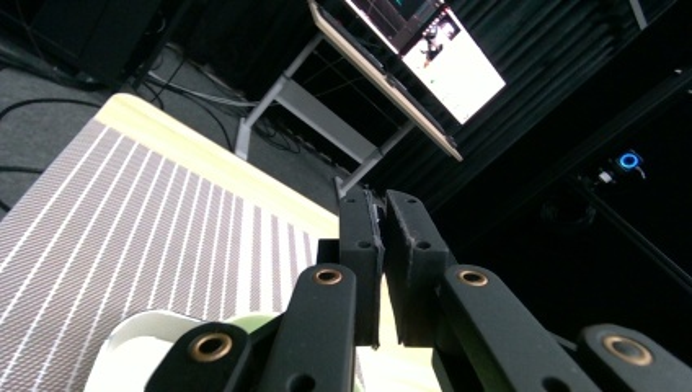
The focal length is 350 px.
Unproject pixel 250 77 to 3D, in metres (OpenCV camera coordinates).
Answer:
(-0.558, -0.701, 2.099)

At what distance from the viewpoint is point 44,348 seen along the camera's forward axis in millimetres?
177

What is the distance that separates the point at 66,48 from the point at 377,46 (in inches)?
53.29

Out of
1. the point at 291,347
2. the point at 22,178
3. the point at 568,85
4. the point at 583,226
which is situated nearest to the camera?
the point at 291,347

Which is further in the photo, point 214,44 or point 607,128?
point 214,44

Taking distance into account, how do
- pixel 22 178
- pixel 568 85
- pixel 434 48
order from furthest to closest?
pixel 568 85 → pixel 434 48 → pixel 22 178

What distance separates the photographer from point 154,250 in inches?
10.20

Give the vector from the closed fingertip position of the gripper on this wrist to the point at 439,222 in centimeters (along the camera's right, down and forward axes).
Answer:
(45.1, 12.6, 159.3)

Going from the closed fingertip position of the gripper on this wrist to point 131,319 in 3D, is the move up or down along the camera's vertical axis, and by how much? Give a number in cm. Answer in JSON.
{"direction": "down", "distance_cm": 6.3}

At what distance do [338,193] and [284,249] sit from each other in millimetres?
1859

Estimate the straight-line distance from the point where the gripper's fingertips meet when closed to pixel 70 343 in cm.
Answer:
18.6

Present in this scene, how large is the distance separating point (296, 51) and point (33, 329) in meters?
2.068

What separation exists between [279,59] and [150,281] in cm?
201.5

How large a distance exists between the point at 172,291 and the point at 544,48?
2.699m

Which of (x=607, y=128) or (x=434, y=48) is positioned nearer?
(x=607, y=128)

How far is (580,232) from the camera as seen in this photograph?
149.7 cm

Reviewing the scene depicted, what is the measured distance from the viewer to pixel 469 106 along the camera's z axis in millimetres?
2084

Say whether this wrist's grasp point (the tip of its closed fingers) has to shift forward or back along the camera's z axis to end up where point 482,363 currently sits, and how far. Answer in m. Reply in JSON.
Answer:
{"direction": "back", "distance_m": 0.059}

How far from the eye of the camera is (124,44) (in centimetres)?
120.9

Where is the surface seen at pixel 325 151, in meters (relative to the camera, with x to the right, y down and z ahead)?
(-0.131, -0.311, 2.487)

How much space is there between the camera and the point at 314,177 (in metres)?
2.164

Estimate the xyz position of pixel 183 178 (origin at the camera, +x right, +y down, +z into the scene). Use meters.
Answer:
(-0.152, -0.016, 0.334)

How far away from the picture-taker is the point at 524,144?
1542 mm

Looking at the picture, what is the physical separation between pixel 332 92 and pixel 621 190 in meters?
1.487

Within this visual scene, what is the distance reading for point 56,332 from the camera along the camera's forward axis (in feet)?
0.606

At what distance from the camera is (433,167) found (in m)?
2.615

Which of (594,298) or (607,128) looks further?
(607,128)
